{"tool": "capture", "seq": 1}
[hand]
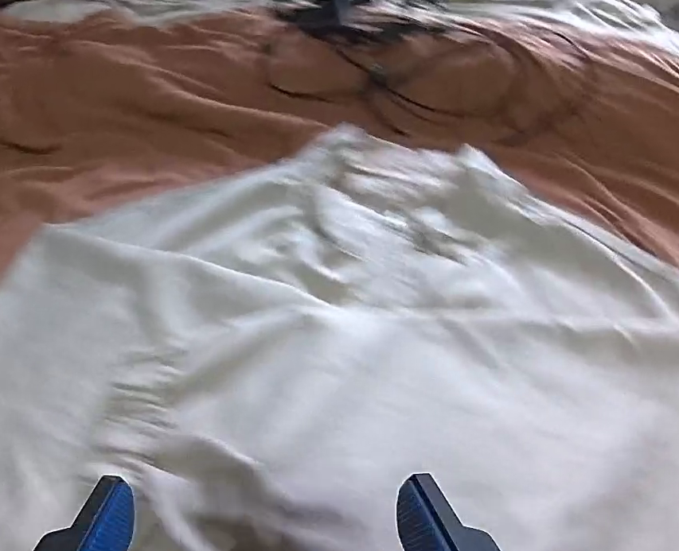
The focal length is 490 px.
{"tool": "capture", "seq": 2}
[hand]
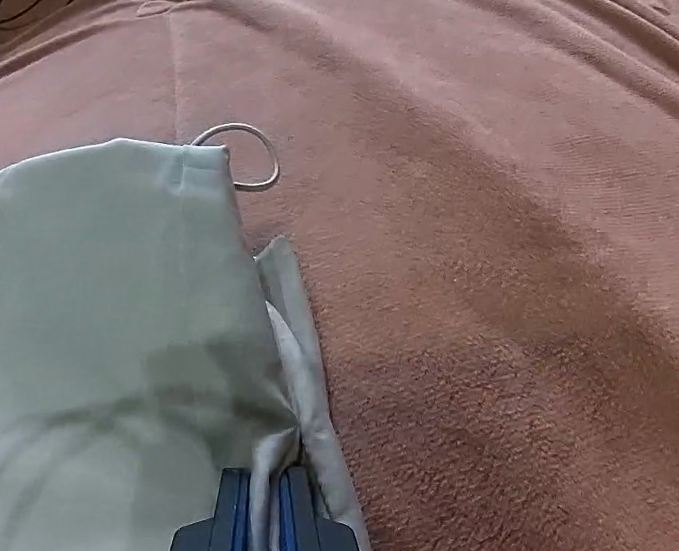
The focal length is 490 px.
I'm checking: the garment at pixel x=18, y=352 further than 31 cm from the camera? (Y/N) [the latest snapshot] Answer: N
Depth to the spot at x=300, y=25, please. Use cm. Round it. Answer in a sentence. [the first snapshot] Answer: The distance from the camera to the spot at x=300, y=25 is 59 cm.
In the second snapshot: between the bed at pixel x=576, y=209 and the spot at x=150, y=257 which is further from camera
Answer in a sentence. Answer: From the camera's viewpoint, the farther of the bed at pixel x=576, y=209 and the spot at x=150, y=257 is the bed at pixel x=576, y=209.
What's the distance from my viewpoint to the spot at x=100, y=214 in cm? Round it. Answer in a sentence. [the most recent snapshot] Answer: The camera is separated from the spot at x=100, y=214 by 14 cm.
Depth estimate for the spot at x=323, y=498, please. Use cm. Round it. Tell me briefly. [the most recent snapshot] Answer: The depth at the spot at x=323, y=498 is 11 cm.
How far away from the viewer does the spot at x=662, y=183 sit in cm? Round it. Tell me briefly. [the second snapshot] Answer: The depth at the spot at x=662, y=183 is 17 cm.
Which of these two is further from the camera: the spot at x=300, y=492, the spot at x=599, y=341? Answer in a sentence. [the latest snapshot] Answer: For the spot at x=300, y=492 versus the spot at x=599, y=341, the deeper object is the spot at x=599, y=341.
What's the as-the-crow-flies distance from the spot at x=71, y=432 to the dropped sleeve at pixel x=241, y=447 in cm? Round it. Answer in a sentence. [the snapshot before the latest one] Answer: A straight line from the spot at x=71, y=432 to the dropped sleeve at pixel x=241, y=447 would be 11 cm long.
